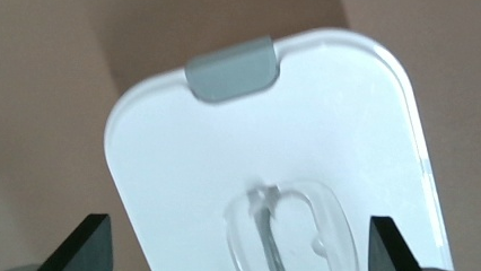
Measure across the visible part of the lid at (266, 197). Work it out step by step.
Real size ~ 23.6 cm
Opposite edges: (134, 230), (427, 159)
Size in pixels = sqrt((427 - 134)**2 + (230 - 159)**2) = 301 px
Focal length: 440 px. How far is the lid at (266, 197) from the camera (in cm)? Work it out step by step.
Distance from the camera = focal length * real size / size in pixels = 440 * 23.6 / 301 = 34.5 cm
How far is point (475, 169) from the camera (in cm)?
49.1
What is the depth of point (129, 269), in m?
0.54
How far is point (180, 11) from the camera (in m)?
0.46
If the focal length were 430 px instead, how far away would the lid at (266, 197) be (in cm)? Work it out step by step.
Distance from the camera = focal length * real size / size in pixels = 430 * 23.6 / 301 = 33.7 cm
